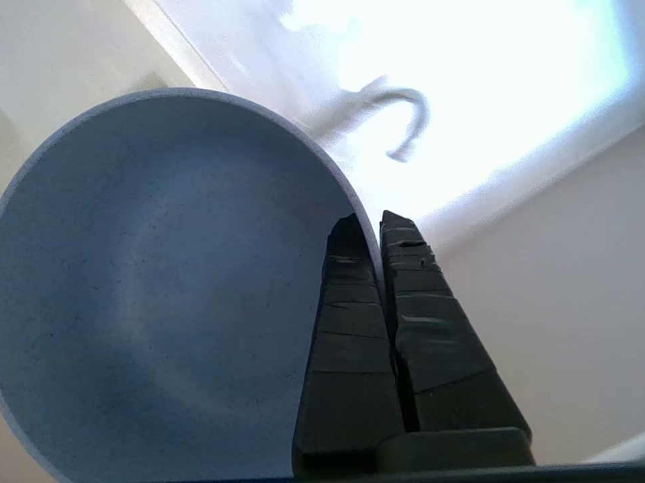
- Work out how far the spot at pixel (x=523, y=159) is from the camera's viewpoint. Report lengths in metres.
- 0.995 m
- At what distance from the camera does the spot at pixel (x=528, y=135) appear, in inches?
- 37.9 in
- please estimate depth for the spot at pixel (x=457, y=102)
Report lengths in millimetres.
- 928 mm
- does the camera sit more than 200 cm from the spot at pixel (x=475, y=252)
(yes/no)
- No
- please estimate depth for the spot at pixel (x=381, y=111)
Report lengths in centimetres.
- 93.2 cm
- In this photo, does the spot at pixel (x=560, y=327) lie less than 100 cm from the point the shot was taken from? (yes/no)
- Yes
